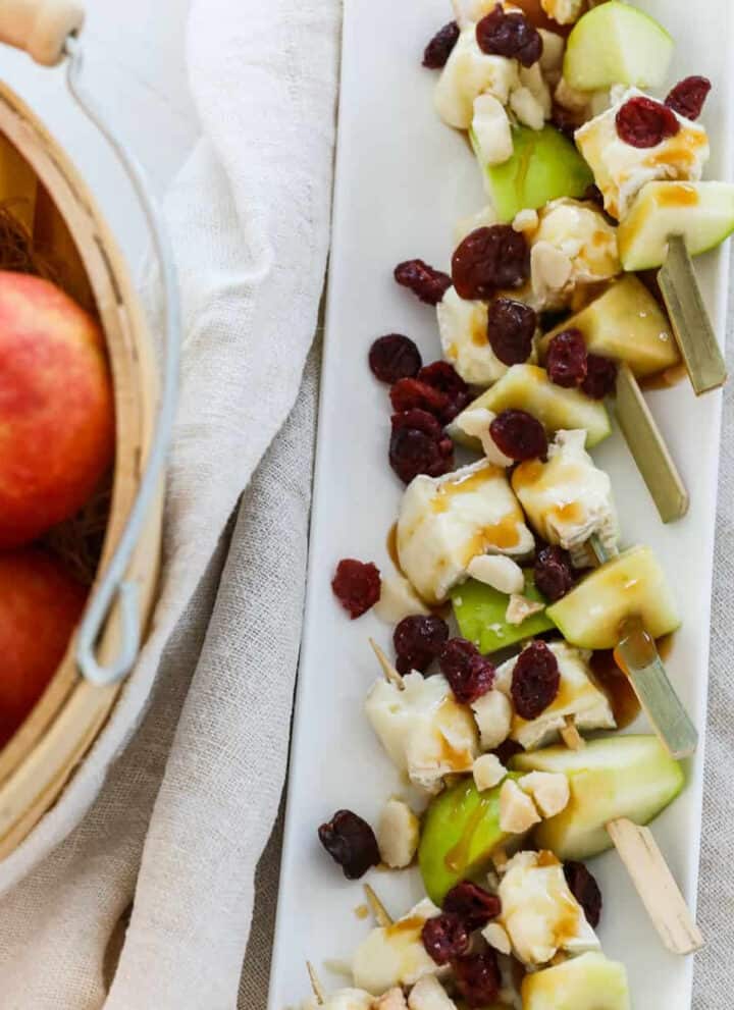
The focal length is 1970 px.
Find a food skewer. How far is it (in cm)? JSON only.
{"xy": [652, 681], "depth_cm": 38.8}
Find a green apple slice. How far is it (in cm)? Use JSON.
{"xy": [603, 789], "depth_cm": 38.4}
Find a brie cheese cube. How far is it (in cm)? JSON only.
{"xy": [458, 526], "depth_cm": 40.6}
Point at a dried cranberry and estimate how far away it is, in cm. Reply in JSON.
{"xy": [490, 262], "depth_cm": 42.0}
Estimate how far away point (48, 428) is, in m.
0.346
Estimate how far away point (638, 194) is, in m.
0.413
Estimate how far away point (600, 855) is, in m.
0.394
